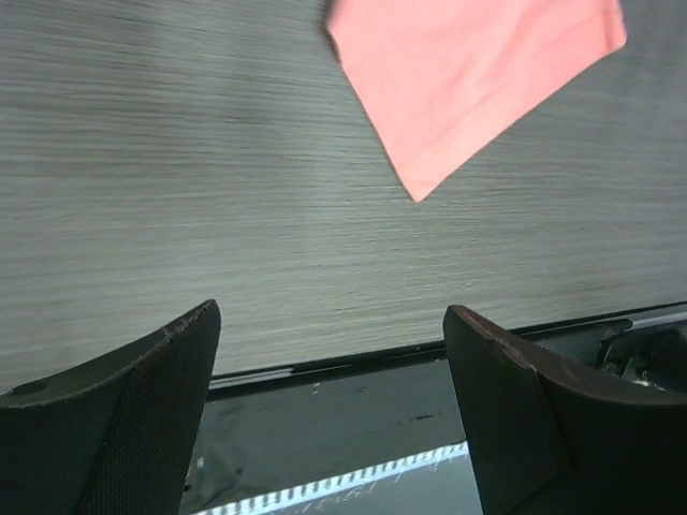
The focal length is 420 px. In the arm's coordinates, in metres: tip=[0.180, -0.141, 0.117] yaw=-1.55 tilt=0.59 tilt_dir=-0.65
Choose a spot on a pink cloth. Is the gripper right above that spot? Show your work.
Pink cloth: pixel (444, 74)
Spot straight below the gripper: (262, 217)
Gap right in the picture ≈ 0.114 m
Gap up in the picture ≈ 0.076 m
Picture right, in the arm's axes = (cos(yaw), sin(yaw)) = (cos(-1.55), sin(-1.55)) = (0.021, -1.000)
Picture up, in the arm's axes = (-sin(yaw), cos(yaw)) = (1.000, 0.021)
Move = gap right × picture right + gap up × picture up = 0.114 × (0.021, -1.000) + 0.076 × (1.000, 0.021) = (0.078, -0.112) m
New position = tip + move = (0.180, -0.141) + (0.078, -0.112) = (0.258, -0.253) m
Length of the move = √(0.078² + (-0.112)²) = 0.136 m
Lined up (within 0.02 m)? 0.136 ≥ 0.02, so no
